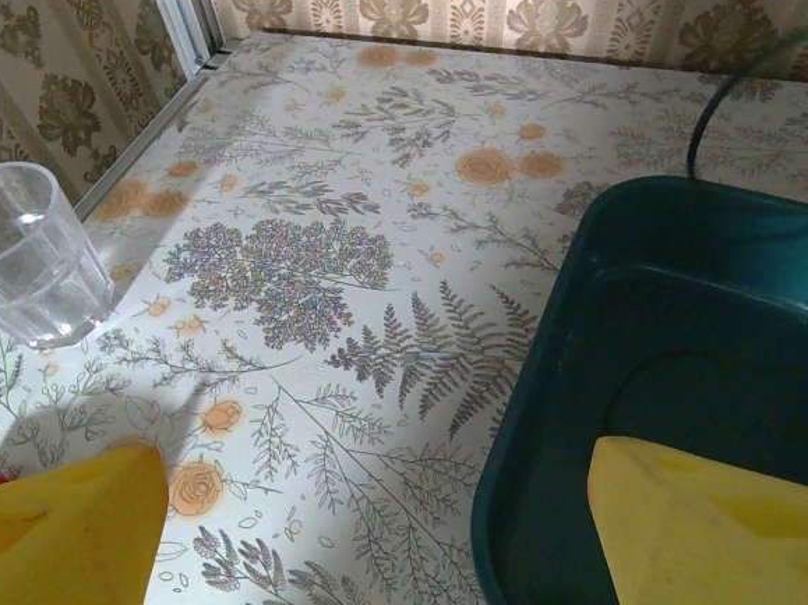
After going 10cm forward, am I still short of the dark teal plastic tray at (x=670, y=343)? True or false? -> True.
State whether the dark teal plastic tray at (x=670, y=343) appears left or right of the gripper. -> Easy: right.
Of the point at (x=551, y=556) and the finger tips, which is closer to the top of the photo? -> The finger tips are closer to the top edge than the point at (x=551, y=556).
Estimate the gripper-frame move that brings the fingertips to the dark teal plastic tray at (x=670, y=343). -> You'd move 16.3cm to the right, 9.1cm down and 17.8cm forward.
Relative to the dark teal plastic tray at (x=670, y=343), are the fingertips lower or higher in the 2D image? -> In the 2D image, the fingertips appear lower than the dark teal plastic tray at (x=670, y=343).
